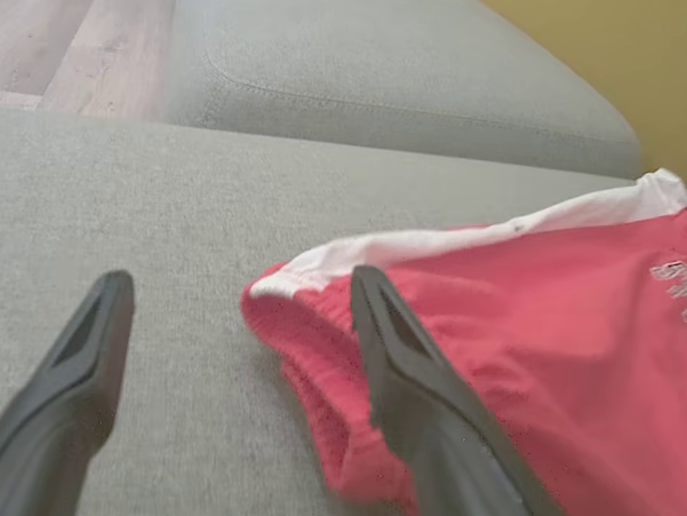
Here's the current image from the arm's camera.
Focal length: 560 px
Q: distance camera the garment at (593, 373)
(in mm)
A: Around 223 mm.
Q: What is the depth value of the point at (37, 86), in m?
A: Its depth is about 1.117 m.
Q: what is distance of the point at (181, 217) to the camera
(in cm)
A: Roughly 27.4 cm from the viewpoint.
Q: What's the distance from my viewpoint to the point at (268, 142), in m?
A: Maybe 0.379 m.
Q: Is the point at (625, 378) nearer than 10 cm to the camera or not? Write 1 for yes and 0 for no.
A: 0
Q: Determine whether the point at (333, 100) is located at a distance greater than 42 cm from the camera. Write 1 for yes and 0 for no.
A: 1
